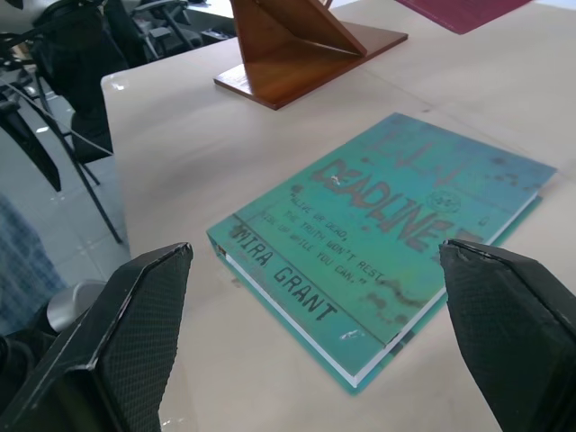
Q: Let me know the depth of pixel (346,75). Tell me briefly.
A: The distance from the camera to pixel (346,75) is 20.1 in.
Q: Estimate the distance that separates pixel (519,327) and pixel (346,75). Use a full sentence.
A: The vector from pixel (519,327) to pixel (346,75) has a length of 19.7 in.
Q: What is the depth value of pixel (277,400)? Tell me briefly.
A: The photo places pixel (277,400) at a depth of 8.2 in.
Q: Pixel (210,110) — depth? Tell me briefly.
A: In camera coordinates, pixel (210,110) has a depth of 20.0 in.
